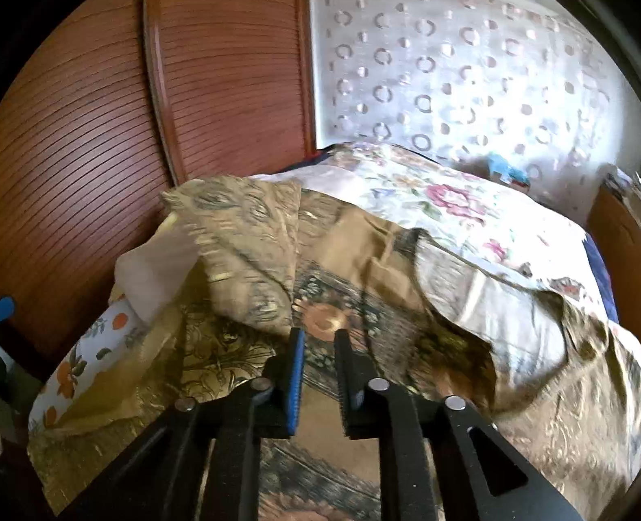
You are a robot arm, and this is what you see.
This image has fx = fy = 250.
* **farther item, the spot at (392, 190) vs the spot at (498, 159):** spot at (498, 159)
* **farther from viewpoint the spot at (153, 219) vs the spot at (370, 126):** spot at (370, 126)
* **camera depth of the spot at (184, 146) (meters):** 0.595
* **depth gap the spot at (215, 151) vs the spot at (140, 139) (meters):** 0.216
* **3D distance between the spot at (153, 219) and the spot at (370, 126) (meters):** 1.663
